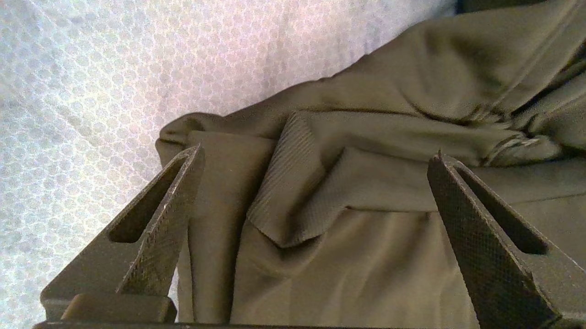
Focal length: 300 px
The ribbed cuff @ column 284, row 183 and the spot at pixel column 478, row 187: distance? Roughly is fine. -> 10 centimetres
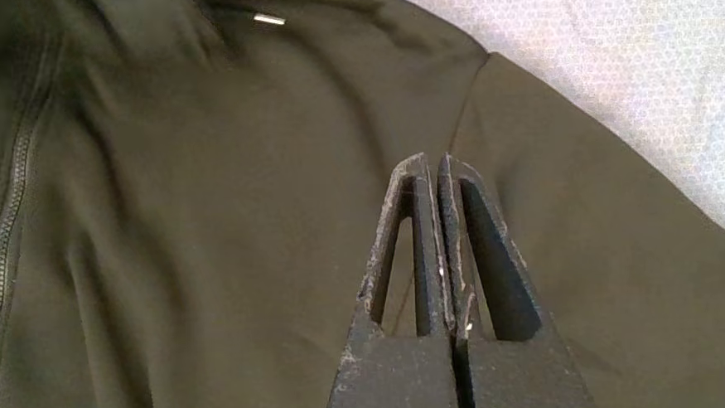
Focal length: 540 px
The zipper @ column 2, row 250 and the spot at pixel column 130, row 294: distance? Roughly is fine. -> 8 centimetres
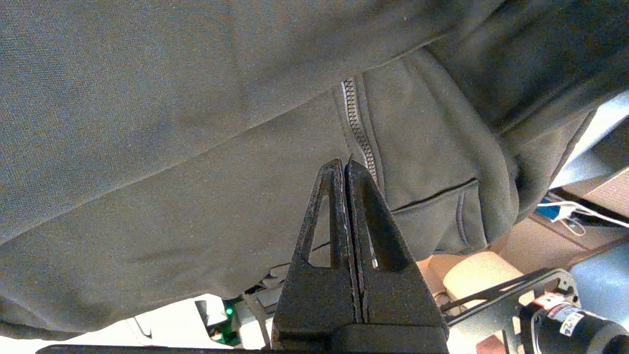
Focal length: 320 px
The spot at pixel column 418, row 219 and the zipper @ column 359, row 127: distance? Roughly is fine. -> 12 centimetres
